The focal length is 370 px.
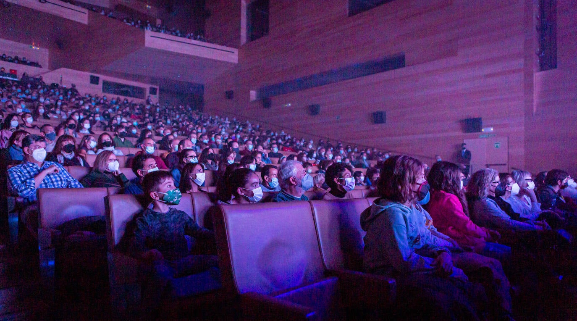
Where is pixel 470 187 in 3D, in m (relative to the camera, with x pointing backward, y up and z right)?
(-2.68, -0.19, 1.33)

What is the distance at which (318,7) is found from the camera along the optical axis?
12.2 m

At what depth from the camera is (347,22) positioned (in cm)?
1153

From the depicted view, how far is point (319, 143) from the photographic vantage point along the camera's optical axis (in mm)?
11547

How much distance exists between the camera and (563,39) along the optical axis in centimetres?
816

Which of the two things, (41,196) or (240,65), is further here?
(240,65)

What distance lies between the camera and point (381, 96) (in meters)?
10.8

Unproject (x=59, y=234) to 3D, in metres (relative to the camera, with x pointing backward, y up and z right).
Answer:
(-2.03, -0.41, -1.26)

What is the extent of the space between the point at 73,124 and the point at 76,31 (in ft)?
31.9

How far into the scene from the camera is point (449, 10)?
938 cm

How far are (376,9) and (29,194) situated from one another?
10387 mm

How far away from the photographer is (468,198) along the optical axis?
8.94 feet

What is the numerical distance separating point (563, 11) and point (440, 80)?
2.82 metres

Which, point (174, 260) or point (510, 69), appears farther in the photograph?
point (510, 69)

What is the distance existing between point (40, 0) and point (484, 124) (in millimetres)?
14248

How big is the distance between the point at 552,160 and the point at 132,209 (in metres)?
9.12

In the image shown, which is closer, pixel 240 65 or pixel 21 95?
pixel 21 95

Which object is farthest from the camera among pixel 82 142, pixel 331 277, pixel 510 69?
pixel 510 69

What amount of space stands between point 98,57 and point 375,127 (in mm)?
10837

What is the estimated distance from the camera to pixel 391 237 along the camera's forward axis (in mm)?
1479

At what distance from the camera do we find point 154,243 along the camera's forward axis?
6.14ft

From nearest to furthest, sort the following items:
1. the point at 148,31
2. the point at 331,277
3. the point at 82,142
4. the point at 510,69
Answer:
the point at 331,277
the point at 82,142
the point at 510,69
the point at 148,31

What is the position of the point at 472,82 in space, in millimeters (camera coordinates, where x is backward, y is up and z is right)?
(-9117, 1917, 4545)
